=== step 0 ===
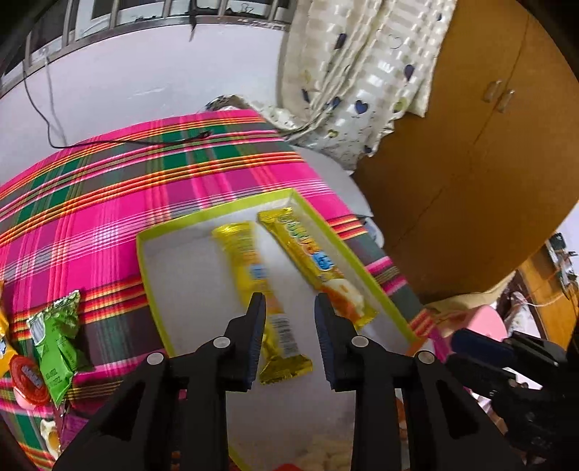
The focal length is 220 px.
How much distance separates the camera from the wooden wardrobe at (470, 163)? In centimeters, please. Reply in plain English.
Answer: The estimated depth of the wooden wardrobe at (470, 163) from the camera is 51.4 centimetres.
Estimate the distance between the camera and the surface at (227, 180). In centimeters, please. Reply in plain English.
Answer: The range from the camera to the surface at (227, 180) is 25.4 centimetres.
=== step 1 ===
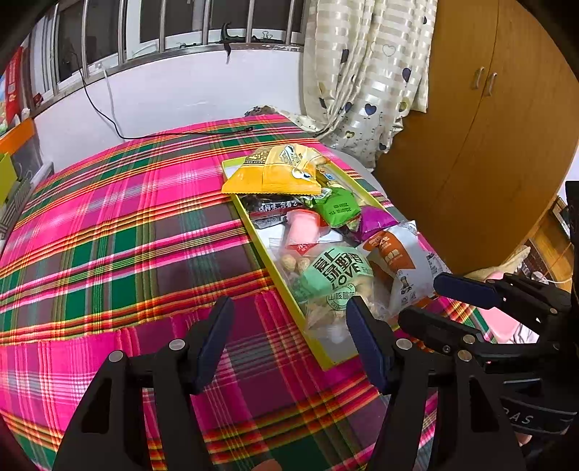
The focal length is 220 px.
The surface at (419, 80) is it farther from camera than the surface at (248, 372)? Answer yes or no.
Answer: yes
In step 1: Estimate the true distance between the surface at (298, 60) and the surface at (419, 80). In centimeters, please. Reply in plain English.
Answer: Between the surface at (298, 60) and the surface at (419, 80), the distance is 49.4 centimetres.
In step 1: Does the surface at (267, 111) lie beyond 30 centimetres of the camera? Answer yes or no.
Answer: yes
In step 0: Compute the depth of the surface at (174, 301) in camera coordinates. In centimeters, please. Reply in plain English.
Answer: The surface at (174, 301) appears at a camera distance of 15.2 centimetres.
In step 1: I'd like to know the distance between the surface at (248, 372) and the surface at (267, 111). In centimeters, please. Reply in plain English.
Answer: The real-world distance between the surface at (248, 372) and the surface at (267, 111) is approximately 74.8 centimetres.
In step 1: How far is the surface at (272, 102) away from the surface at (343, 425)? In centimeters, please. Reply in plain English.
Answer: A straight line from the surface at (272, 102) to the surface at (343, 425) would be 86.8 centimetres long.
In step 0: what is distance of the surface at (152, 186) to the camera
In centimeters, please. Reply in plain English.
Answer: The distance from the camera to the surface at (152, 186) is 22.2 centimetres.
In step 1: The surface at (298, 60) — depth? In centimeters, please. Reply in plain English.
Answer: The distance between the lens and the surface at (298, 60) is 59.2 centimetres.
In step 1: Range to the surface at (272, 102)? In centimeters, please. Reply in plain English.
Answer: The image puts the surface at (272, 102) at a depth of 69.1 centimetres.
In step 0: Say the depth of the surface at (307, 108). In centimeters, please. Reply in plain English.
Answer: The estimated depth of the surface at (307, 108) from the camera is 53.7 centimetres.
